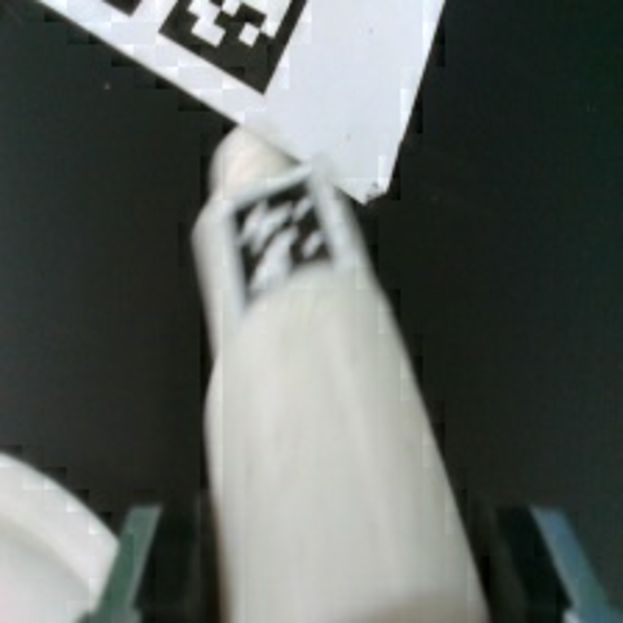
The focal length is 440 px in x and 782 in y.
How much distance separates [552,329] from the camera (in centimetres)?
12.5

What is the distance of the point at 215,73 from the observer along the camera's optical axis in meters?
0.162

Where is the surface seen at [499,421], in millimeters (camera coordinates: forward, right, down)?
(116, 48, 17)

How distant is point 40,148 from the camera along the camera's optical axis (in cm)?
15.0

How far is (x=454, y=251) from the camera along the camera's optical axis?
0.134 meters

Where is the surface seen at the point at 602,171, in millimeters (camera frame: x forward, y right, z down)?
(145, 94, -25)

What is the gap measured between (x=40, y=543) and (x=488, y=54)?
16.4 cm

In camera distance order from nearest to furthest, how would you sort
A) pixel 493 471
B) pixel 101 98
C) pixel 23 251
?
1. pixel 493 471
2. pixel 23 251
3. pixel 101 98

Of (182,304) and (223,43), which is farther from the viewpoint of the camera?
(223,43)

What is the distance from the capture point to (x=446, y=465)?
11.2 cm

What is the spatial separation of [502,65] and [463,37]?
0.016 m

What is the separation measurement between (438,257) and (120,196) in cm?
10.1

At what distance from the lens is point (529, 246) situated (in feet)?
0.443

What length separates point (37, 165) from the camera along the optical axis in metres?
0.148

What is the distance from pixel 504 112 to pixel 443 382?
0.226 ft

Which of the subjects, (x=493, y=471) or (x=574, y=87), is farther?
(x=574, y=87)

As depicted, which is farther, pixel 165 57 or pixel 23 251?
pixel 165 57

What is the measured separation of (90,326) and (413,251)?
95 mm

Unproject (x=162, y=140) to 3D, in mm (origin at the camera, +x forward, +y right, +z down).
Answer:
(151, -53, -32)

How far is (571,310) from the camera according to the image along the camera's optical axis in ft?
0.417

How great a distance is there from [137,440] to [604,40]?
18.3 centimetres

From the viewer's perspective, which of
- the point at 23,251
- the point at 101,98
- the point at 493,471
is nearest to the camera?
the point at 493,471

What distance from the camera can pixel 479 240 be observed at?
13.6cm
